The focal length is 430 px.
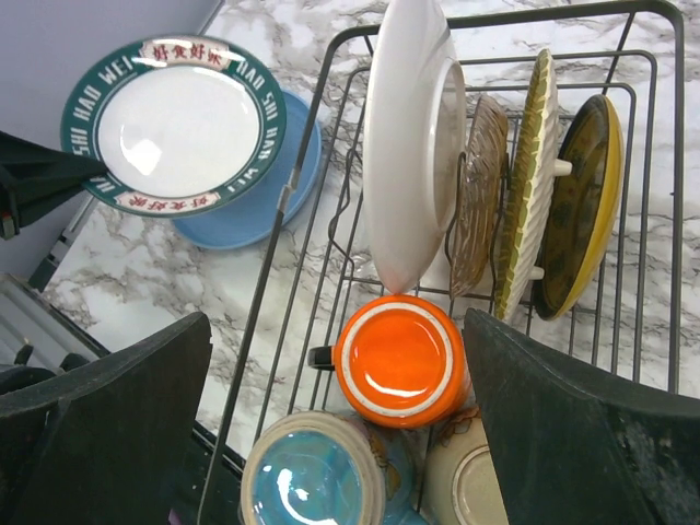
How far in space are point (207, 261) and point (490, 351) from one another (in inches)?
16.18

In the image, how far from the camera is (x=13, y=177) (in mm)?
314

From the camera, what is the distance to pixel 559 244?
10.22 inches

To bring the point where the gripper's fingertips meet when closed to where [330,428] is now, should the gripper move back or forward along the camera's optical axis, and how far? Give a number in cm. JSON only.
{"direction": "forward", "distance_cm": 8.7}

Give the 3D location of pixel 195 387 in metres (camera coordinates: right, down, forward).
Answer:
(-0.049, 0.038, 0.132)

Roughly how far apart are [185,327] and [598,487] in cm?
10.8

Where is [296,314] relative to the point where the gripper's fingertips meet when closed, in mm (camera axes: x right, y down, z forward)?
(-49, 29, 271)

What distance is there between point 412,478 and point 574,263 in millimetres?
177

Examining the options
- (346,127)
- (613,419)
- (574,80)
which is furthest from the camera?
(346,127)

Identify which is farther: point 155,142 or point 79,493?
point 155,142

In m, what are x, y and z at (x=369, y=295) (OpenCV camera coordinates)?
(0.015, 0.029, 0.401)

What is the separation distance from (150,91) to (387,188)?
31.7 cm

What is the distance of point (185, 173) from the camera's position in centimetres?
39.2

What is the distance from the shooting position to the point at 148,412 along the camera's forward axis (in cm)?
10.2

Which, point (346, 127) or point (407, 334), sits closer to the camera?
point (407, 334)

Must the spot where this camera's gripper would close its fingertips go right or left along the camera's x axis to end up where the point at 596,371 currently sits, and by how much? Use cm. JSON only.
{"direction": "right", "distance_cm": 5.7}

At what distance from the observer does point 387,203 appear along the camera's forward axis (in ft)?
0.74

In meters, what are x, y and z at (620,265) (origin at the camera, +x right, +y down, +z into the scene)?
(0.212, 0.000, 0.336)

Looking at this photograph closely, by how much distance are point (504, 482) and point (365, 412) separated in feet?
0.52

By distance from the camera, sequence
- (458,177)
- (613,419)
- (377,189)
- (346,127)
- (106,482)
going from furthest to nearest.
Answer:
1. (346,127)
2. (458,177)
3. (377,189)
4. (106,482)
5. (613,419)

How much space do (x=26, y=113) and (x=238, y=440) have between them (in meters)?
0.48

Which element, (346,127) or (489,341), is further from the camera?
(346,127)

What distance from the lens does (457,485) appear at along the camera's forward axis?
0.834 ft

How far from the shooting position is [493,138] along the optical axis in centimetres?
25.6

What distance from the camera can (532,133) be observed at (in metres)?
0.21

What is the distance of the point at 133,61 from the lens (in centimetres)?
41.2

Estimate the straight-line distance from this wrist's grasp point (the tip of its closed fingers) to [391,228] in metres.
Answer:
0.10
